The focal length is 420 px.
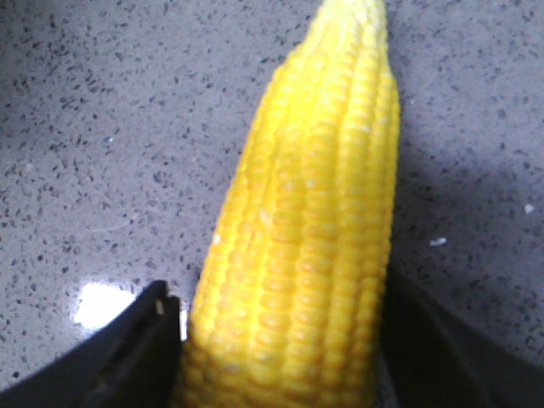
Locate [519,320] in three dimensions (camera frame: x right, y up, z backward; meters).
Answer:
(0.078, -0.039, -0.132)

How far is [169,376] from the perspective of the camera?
0.107m

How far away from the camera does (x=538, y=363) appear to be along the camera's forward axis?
0.128 metres

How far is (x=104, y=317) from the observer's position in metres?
0.144

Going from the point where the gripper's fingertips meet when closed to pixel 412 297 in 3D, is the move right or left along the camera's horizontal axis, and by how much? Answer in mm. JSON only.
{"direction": "right", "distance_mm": 30}

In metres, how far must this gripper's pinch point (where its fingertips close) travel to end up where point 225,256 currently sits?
0.025

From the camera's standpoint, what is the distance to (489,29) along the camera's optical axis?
0.152m

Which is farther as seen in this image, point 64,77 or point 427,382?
point 64,77

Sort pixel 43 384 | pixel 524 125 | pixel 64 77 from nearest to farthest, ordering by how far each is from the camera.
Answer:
pixel 43 384 → pixel 524 125 → pixel 64 77

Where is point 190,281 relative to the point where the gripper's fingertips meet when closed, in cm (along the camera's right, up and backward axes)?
(-3.0, 0.2, -2.7)

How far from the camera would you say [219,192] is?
0.149 meters

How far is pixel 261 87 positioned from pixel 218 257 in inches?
2.97

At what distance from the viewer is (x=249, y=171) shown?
11.2cm

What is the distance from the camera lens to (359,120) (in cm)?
10.9

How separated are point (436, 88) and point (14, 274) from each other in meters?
0.164

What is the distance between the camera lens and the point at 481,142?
144 mm

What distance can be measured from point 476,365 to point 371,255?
1.42 inches

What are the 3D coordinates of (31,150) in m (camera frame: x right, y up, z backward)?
(-0.090, 0.017, -0.159)

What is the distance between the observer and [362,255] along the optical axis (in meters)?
0.101

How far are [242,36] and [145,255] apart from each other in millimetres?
89

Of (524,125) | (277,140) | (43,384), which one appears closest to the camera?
(43,384)

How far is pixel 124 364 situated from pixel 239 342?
0.99 inches

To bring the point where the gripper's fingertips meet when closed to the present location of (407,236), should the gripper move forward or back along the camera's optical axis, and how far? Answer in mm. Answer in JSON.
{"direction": "forward", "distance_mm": 24}

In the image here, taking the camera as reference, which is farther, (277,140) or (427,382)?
(277,140)

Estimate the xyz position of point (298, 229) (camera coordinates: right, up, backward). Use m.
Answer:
(0.007, -0.008, -0.099)

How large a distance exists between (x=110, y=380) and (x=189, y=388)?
27 mm
